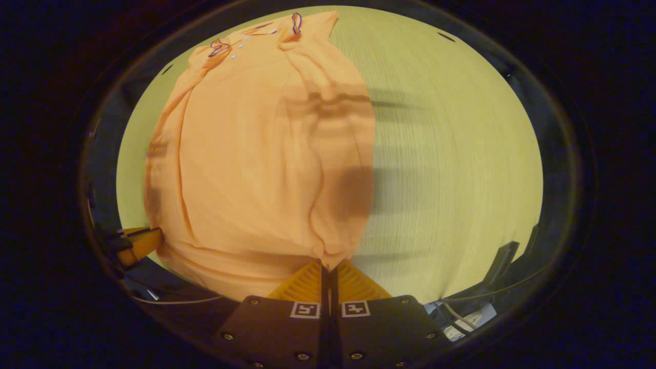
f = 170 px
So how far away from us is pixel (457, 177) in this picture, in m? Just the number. 0.123
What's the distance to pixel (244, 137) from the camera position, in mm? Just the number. 128
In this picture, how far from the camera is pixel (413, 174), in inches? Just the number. 5.0
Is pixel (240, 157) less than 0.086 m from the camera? no
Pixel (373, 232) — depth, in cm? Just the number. 12.9
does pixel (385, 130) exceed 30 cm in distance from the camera no
